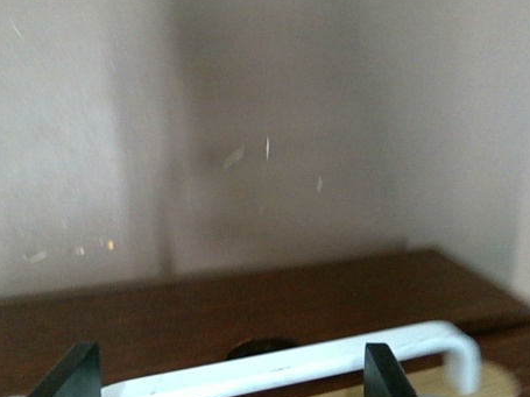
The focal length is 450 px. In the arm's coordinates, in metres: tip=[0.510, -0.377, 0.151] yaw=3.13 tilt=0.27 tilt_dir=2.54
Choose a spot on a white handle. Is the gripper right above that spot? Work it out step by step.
White handle: pixel (281, 367)
Where the gripper would land: (194, 223)
Offset right in the picture ≈ 0.019 m
Offset up in the picture ≈ -0.011 m
Picture right, in the arm's axes = (cos(yaw), sin(yaw)) = (cos(3.13), sin(3.13)) = (-1.000, 0.012)
Picture up, in the arm's axes = (-sin(yaw), cos(yaw)) = (-0.012, -1.000)
Move = offset right × picture right + offset up × picture up = 0.019 × (-1.000, 0.012) + (-0.011) × (-0.012, -1.000) = (-0.019, 0.011) m
Target = tip + move = (0.510, -0.377) + (-0.019, 0.011) = (0.491, -0.366) m
Length of the move = √((-0.019)² + 0.011²) = 0.022 m
Lined up (within 0.02 m)? 0.022 ≥ 0.02, so no
